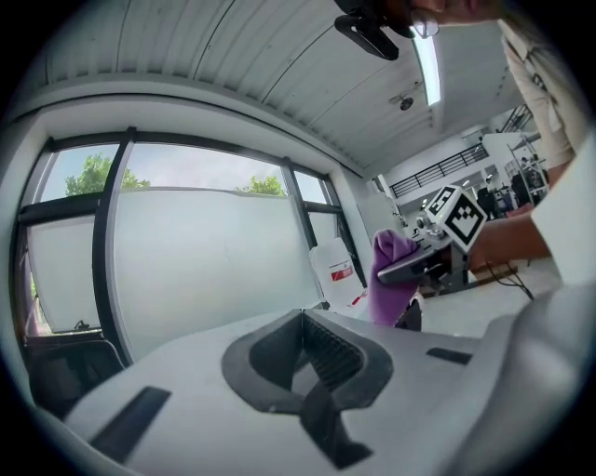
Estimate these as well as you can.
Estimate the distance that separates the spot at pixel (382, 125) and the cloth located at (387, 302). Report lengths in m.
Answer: 2.745 metres.
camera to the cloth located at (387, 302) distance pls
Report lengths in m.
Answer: 0.218 metres.
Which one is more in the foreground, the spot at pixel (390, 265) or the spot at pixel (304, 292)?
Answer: The spot at pixel (390, 265).
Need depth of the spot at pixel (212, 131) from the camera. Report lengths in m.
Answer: 1.026 metres.
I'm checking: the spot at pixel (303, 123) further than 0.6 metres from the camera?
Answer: Yep.
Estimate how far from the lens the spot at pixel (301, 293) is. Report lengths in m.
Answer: 1.347 metres.
